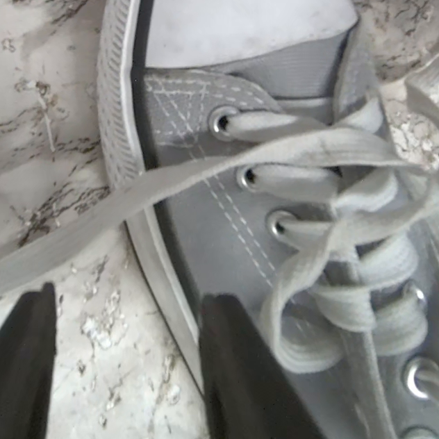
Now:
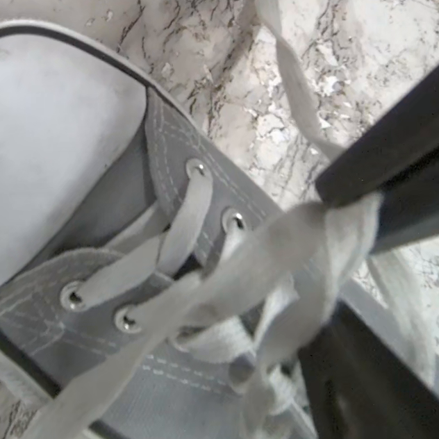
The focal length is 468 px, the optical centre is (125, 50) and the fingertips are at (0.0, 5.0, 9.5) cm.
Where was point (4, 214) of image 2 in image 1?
[212, 12]
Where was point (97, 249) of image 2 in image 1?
[268, 96]
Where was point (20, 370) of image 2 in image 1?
[139, 149]
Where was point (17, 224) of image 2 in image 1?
[217, 28]
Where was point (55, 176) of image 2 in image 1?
[268, 14]
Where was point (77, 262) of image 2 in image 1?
[250, 93]
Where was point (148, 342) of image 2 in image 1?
[252, 202]
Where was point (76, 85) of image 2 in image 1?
out of view
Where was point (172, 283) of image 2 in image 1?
[312, 172]
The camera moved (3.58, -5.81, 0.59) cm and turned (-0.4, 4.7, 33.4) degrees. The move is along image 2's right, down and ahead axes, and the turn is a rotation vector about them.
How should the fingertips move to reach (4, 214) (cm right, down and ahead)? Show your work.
Match in image 1: (212, 12)
Lens distortion: small
Corrected for the turn = (212, 12) rotated by (0.4, -4.7, -33.4) degrees = (139, -21)
Parallax in y = -21 - 214 = -235 px
Pixels from centre = -21 - 50 = -71 px
Depth = (focal length × move down - pixels from centre × move ahead) / parallax = (468 × (-5.81) - (-71) × 0.59) / (-235) = (-2719.08 - (-41.89)) / (-235) = -2677.19 / (-235) = 11.4 cm
Right of the camera ≈ -3.0 cm
Down from the camera ≈ 3.7 cm
From the fingertips = (right, down, depth) - fingertips = (-3.0, 3.7, 11.4) - (0.0, 5.0, 9.5) = (-3.0, -1.3, 1.9) cm
Would the fingertips close on that exact spot? no
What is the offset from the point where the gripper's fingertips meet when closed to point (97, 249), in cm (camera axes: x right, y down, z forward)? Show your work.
Match in image 1: (268, 96)
Lens distortion: small
Corrected for the turn = (268, 96) rotated by (0.4, -4.7, -33.4) degrees = (230, 18)
Parallax in y = 18 - 249 = -231 px
Pixels from centre = 18 - 50 = -32 px
Depth = (focal length × move down - pixels from centre × move ahead) / parallax = (468 × (-5.81) - (-32) × 0.59) / (-231) = (-2719.08 - (-18.88)) / (-231) = -2700.2 / (-231) = 11.7 cm
Right of the camera ≈ -0.7 cm
Down from the camera ≈ 4.7 cm
From the fingertips = (right, down, depth) - fingertips = (-0.7, 4.7, 11.7) - (0.0, 5.0, 9.5) = (-0.7, -0.3, 2.2) cm
Would the fingertips close on that exact spot? no
